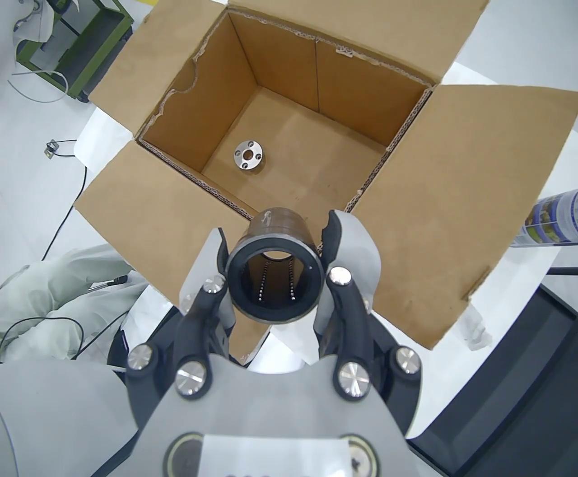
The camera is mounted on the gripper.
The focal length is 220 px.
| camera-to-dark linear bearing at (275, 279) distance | 12.6 cm |
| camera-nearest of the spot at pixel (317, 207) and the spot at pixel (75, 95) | The spot at pixel (317, 207) |
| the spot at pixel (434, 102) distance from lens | 20.5 cm |
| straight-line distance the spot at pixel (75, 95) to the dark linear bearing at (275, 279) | 194.0 cm |
